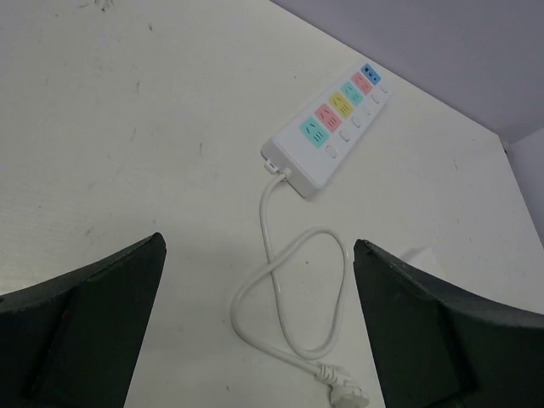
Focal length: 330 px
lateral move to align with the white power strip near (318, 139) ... right by 2.3 in
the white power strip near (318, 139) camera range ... 15.5 in
